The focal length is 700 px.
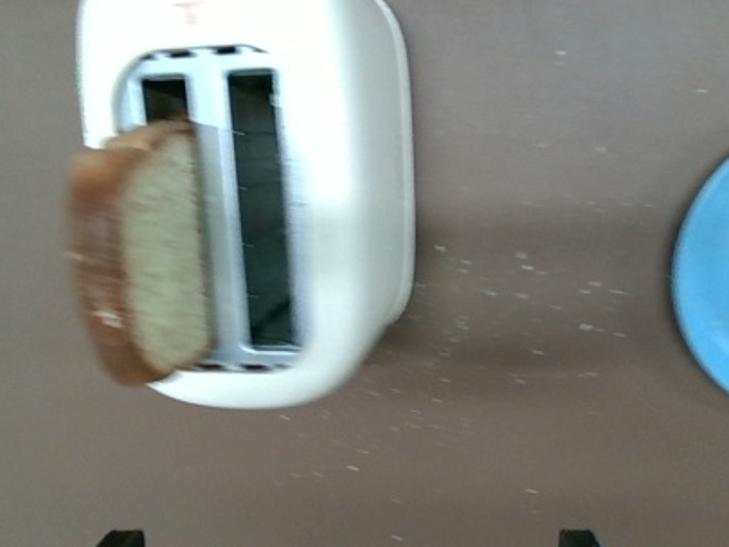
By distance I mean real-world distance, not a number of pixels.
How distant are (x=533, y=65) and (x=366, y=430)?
277 millimetres

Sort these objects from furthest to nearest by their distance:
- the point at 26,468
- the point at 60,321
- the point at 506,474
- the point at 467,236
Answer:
the point at 26,468
the point at 60,321
the point at 506,474
the point at 467,236

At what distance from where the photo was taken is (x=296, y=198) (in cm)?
31.4

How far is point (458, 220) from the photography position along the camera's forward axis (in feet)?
1.52

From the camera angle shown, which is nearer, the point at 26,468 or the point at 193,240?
the point at 193,240

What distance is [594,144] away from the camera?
0.43m

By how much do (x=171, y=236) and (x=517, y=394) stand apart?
279mm

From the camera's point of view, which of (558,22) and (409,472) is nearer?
(558,22)

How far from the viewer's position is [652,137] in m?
0.43

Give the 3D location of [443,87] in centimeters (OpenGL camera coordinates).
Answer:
(5.1, 11.9, -44.5)

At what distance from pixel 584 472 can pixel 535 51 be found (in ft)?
0.94

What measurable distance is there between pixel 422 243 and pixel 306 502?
22.1 centimetres

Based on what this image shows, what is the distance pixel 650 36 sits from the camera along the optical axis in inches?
16.31

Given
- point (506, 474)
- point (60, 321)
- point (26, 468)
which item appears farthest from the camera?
point (26, 468)

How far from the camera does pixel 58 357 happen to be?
54.7cm

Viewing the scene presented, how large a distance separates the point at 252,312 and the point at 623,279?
0.25m

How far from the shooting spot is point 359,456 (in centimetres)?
51.5

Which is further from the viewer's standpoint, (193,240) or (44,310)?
(44,310)

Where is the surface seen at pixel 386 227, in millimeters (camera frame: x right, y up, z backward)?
(12, 24, -373)

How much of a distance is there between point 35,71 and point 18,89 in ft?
0.06

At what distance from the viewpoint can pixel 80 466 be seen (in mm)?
566

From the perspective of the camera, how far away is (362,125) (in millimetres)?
317

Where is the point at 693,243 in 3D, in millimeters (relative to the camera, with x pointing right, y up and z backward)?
(202, 18, -417)
